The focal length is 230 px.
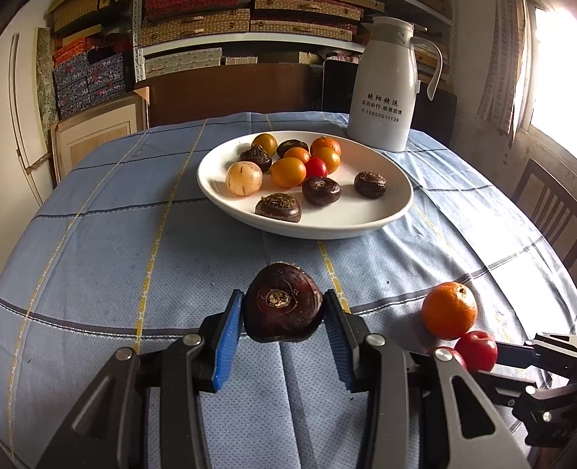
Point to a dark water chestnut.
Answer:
(282, 307)

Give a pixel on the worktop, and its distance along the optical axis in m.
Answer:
[96,254], 0.184 m

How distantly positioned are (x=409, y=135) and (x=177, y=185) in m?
0.575

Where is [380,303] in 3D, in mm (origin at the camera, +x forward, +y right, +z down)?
(169, 73, 54)

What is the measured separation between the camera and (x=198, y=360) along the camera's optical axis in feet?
0.231

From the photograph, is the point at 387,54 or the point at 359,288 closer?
the point at 359,288

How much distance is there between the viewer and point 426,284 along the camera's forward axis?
185mm

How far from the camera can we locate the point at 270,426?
101 millimetres

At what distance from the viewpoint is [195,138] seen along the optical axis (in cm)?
42.6

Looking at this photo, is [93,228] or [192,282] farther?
[93,228]

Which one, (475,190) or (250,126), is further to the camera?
(250,126)

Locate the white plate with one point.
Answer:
(381, 220)

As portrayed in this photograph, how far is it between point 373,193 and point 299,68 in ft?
3.475

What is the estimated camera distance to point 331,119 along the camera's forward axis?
568mm

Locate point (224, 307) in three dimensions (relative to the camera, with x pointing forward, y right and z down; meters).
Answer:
(0.161, -0.047, 0.054)

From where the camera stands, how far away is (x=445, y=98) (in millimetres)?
1030

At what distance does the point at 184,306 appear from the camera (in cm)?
15.7

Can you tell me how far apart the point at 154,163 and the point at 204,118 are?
826 mm

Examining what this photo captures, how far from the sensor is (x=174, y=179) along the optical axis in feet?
0.969

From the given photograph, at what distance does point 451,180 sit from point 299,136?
304 mm
